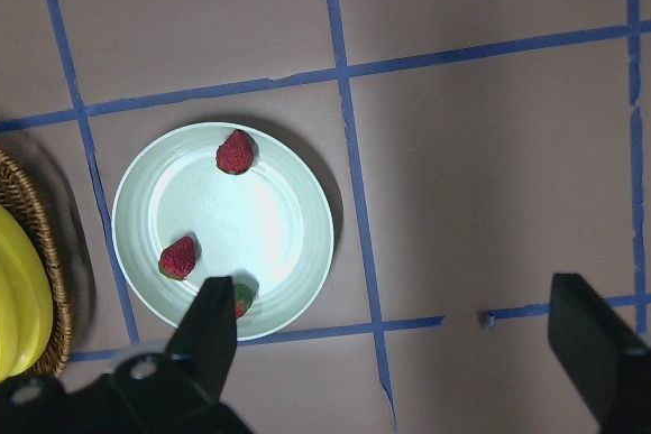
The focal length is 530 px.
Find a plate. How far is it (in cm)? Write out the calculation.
Location: (258, 223)
Endpoints: (113, 206), (331, 251)
Size in pixels = sqrt((331 - 113)^2 + (251 - 206)^2) = 223 px
Actual size: about 19.4 cm
Depth = focal length * actual size / size in pixels = 530 * 19.4 / 223 = 46.1 cm
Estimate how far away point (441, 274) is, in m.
0.478
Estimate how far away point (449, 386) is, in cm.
50.2
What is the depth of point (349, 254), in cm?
47.9
